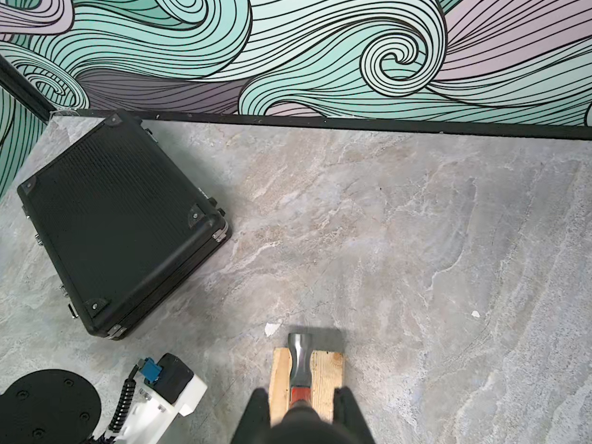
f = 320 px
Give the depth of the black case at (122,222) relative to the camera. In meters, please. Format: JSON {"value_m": 0.451}
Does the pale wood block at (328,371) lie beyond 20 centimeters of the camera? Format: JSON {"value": true}
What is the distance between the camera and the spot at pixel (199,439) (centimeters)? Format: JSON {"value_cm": 37.0}
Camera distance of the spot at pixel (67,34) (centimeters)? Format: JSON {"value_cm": 54.3}
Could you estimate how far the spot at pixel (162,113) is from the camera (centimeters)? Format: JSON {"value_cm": 65.1}
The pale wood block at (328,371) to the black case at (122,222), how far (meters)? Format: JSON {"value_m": 0.332}
